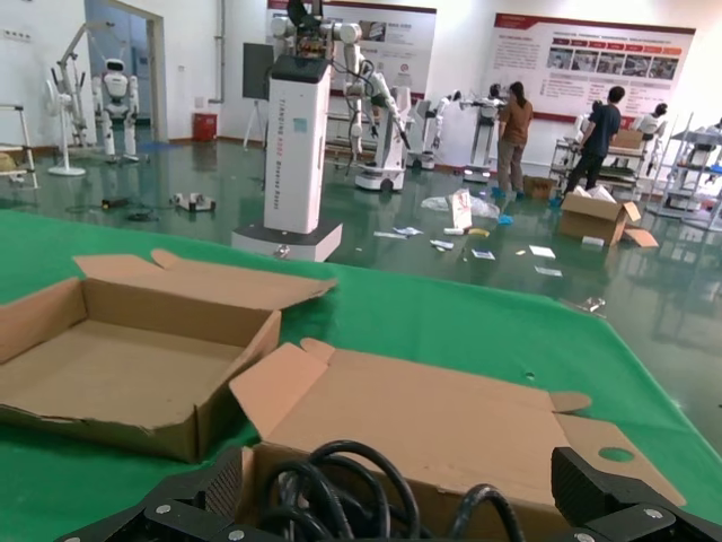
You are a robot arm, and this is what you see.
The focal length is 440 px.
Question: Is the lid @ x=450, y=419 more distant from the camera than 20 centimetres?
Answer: yes

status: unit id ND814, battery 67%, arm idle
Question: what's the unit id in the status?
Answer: the unit id is ND814.

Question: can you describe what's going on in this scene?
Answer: it looks like a robotics lab or workshop, with several white robots standing around on a shiny green floor and two people working near the back wall. up front there are two open cardboard boxes on a green-covered table, one empty and one with black cables in it. some papers and packaging are scattered on the floor.

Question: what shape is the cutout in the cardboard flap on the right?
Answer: it's a rounded oval hole.

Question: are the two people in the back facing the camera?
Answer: no, they both have their backs to the camera.

